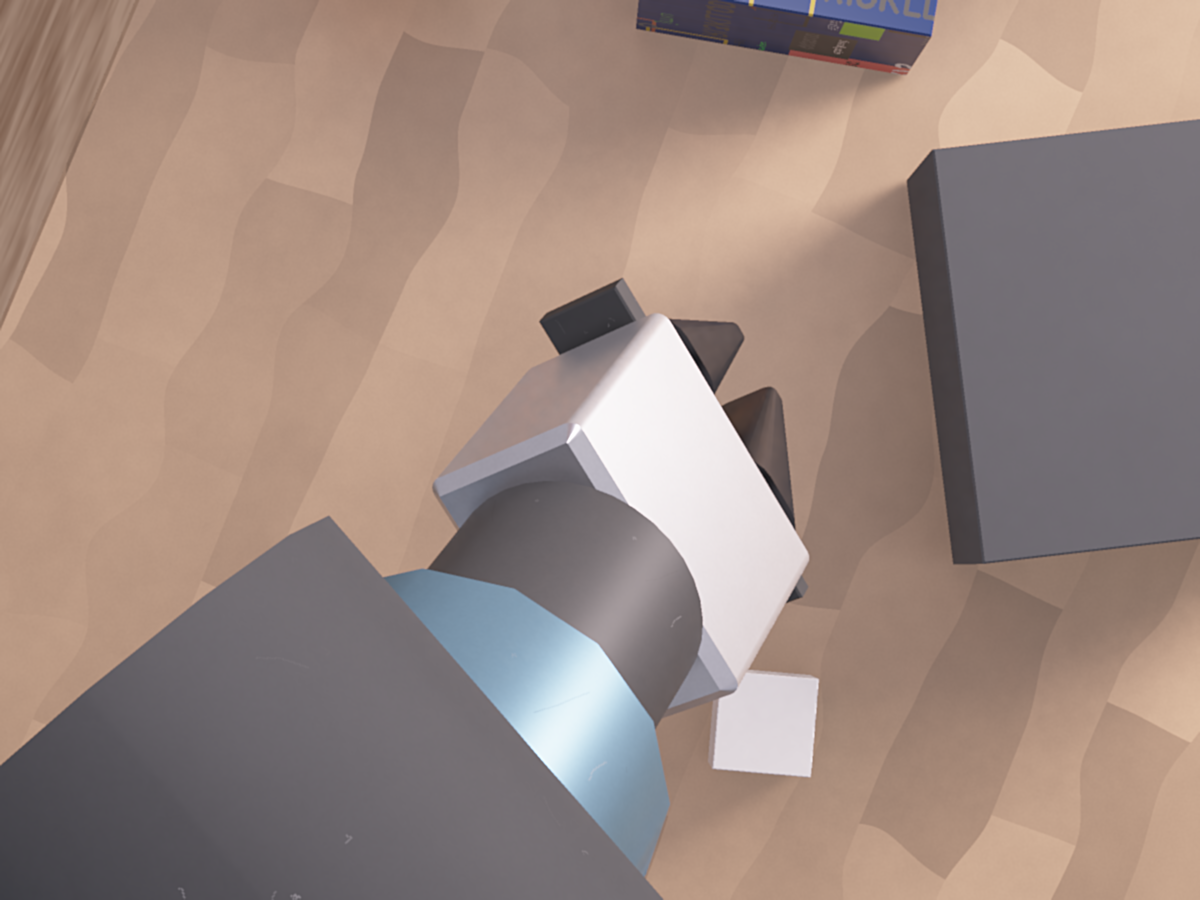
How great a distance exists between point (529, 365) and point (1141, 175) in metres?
0.242

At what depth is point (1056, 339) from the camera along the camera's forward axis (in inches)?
36.19

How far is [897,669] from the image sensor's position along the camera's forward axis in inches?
38.92

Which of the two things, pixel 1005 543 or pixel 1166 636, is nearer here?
pixel 1005 543

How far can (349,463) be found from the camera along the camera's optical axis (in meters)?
0.991

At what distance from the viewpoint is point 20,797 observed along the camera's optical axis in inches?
15.64

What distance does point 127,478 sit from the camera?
0.990m

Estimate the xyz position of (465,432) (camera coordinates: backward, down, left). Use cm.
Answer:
(-99.2, -0.7, 5.2)

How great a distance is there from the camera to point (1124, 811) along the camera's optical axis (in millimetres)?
987

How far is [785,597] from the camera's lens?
1.933 ft

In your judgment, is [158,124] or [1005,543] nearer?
[1005,543]

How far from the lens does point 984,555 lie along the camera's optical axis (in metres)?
0.916

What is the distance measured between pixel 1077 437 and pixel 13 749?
1.373 feet

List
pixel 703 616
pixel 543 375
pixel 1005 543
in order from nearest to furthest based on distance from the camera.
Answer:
pixel 703 616 → pixel 543 375 → pixel 1005 543

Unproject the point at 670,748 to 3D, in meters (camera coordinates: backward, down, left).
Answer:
(-0.987, 0.115, -0.027)

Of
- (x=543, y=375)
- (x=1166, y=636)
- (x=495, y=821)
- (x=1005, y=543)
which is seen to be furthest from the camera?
(x=1166, y=636)

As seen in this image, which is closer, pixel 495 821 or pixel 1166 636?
pixel 495 821

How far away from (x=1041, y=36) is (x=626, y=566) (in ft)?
1.760

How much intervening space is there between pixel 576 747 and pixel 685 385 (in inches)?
5.51

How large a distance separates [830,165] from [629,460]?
46.6 cm

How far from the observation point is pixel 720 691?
558 millimetres

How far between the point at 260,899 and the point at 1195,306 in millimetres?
599

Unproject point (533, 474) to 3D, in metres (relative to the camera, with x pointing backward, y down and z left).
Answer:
(-0.548, 0.005, 0.014)
